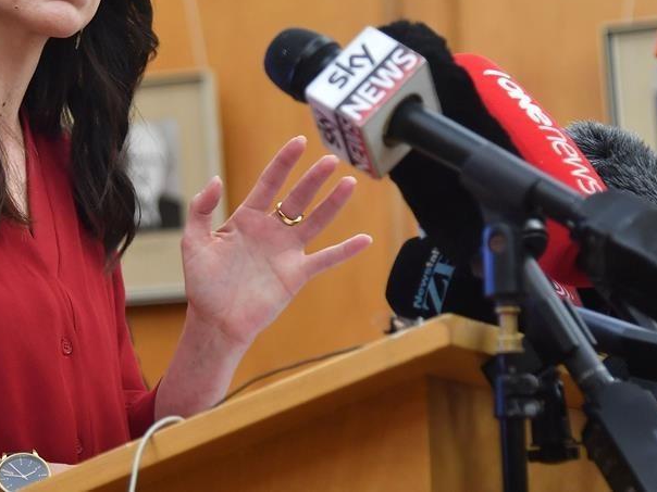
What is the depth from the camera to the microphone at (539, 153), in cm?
167.8
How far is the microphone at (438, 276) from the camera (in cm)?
178.7
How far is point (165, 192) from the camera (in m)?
3.948
